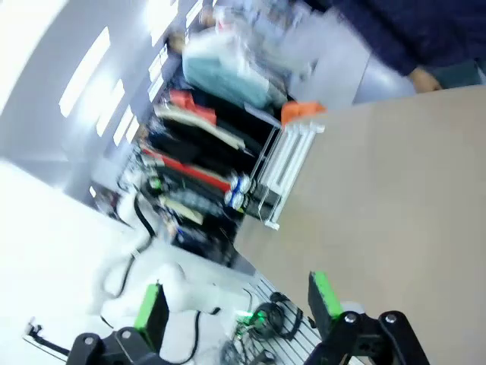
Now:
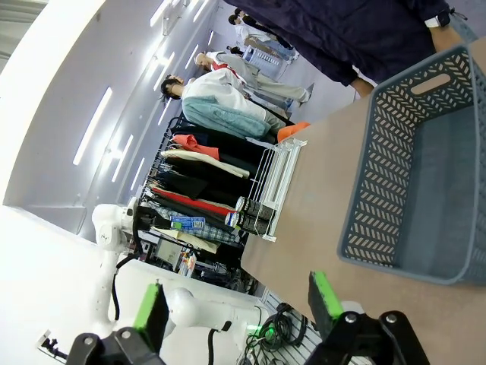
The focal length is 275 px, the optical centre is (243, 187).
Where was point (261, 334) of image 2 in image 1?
[251, 322]
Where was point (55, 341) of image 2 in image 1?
[39, 327]
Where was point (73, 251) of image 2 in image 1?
[54, 210]
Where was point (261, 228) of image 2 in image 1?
[264, 213]
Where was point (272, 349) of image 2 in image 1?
[262, 339]
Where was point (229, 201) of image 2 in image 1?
[219, 170]
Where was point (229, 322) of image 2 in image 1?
[218, 308]
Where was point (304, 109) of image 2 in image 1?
[305, 87]
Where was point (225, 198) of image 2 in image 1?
[215, 166]
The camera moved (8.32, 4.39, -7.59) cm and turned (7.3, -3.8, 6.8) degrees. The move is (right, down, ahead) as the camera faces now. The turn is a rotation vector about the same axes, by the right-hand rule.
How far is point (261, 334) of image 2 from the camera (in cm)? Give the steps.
Same point in image 1: (251, 322)
Lens distortion: too large to triangulate
Estimated depth ~ 91.0 cm
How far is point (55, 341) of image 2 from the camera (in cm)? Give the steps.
Same point in image 1: (39, 327)
Lens distortion: too large to triangulate
Estimated depth ~ 51.1 cm
